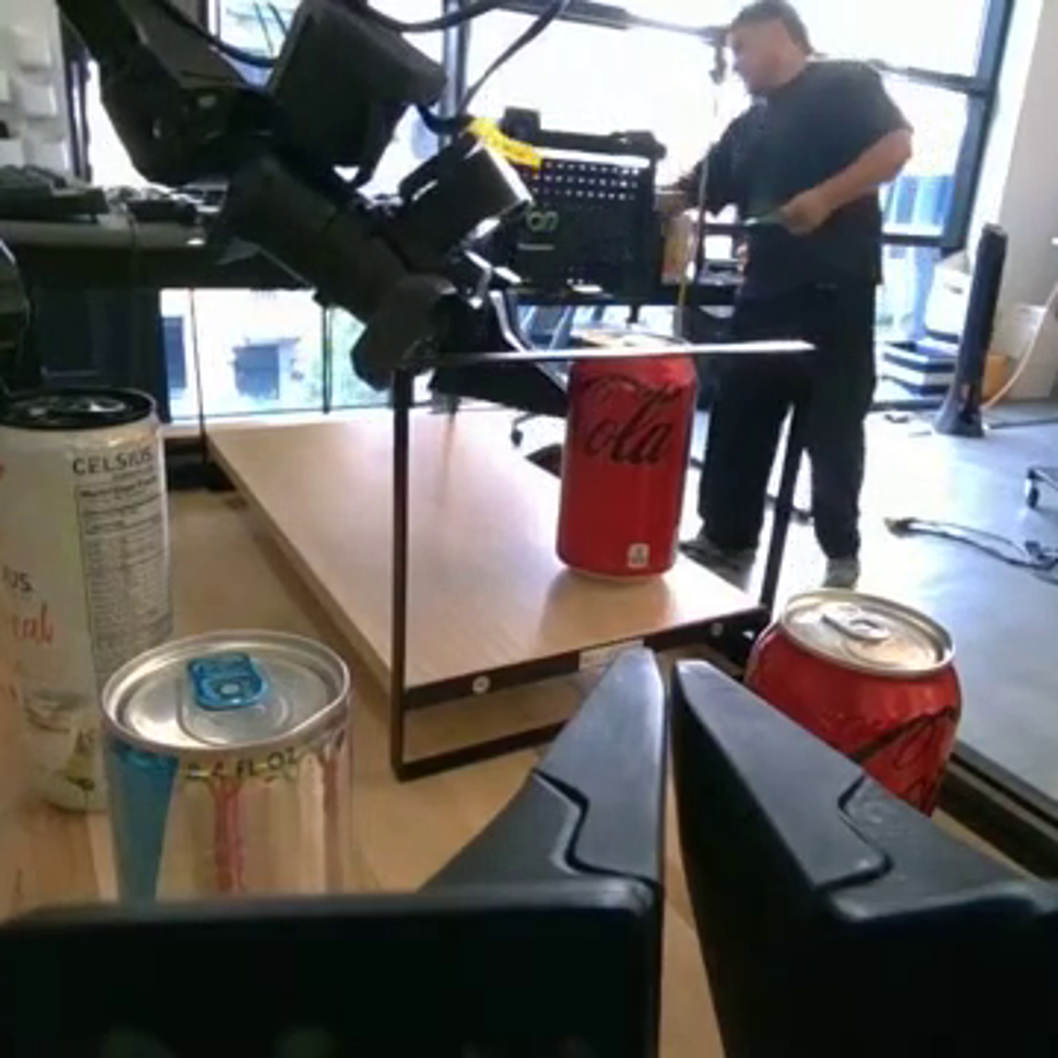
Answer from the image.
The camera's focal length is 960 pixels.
**Question:** Of the red cola can at (633, 395) and the blue can at (230, 703), is the blue can at (230, 703) the one that isn't nearer the camera?
**Answer:** no

**Question:** If this photo were flipped top-to-bottom, would the red cola can at (633, 395) be to the right or left of the blue can at (230, 703)?
**Answer:** right

**Question:** If a gripper meant to grasp the leftmost of the red cola can at (633, 395) or the white can at (72, 439) in the image slipped onto the other one, which did it end up grasping?
**Answer:** the red cola can

**Question:** If you swept your eyes down from the top edge of the picture, which of the blue can at (230, 703) or the red cola can at (633, 395) would you come to first?
**Answer:** the red cola can

**Question:** If the red cola can at (633, 395) and the blue can at (230, 703) were lined up directly in front of the lens without changing how far each is from it, which would be at least partly hidden, the blue can at (230, 703) or the red cola can at (633, 395)?
**Answer:** the red cola can

